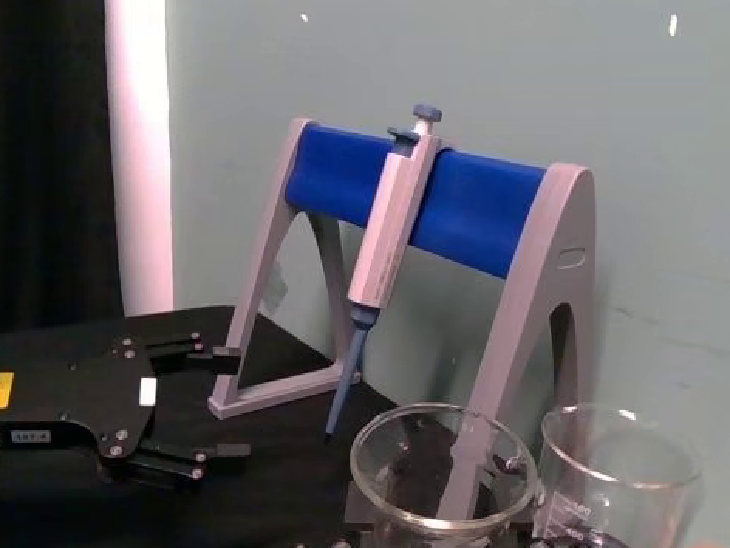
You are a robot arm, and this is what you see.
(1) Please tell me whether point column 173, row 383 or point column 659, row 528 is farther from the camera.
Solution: Point column 173, row 383.
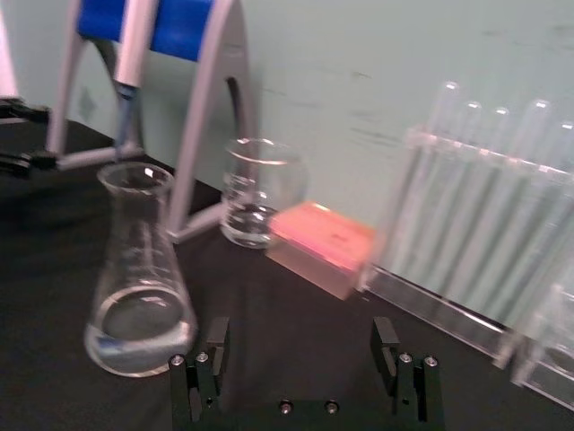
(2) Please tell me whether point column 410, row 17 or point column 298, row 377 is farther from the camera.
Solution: Point column 410, row 17.
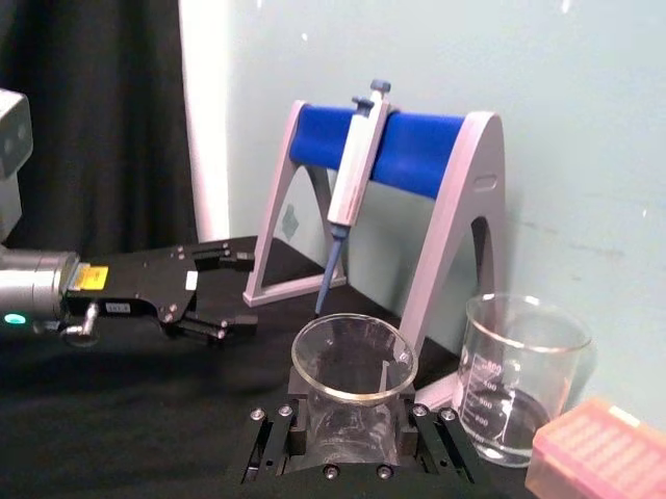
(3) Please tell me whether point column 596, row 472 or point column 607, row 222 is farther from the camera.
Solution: Point column 607, row 222.
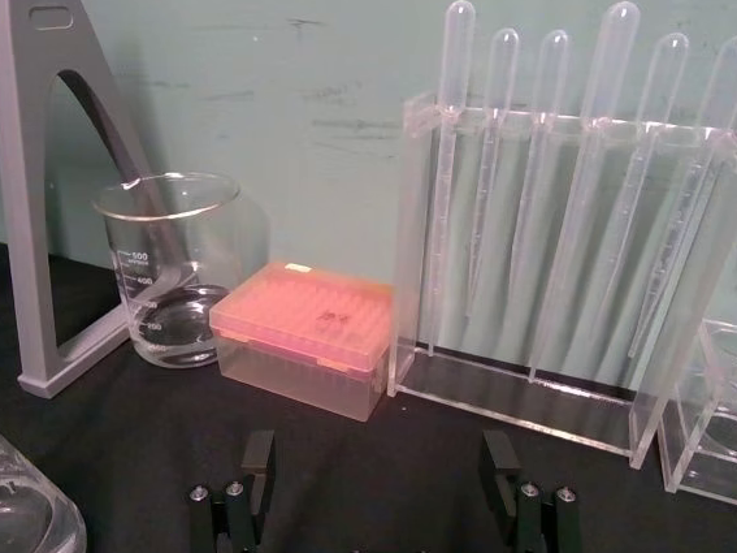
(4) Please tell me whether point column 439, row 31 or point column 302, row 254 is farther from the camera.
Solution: Point column 302, row 254.
